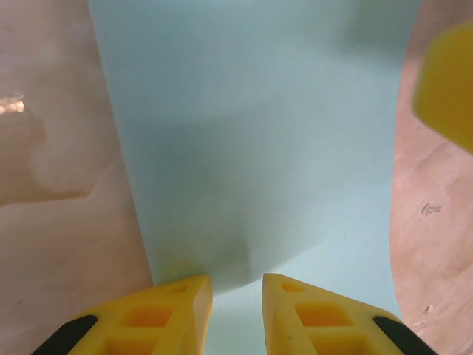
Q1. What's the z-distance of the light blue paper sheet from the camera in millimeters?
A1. 82 millimetres.

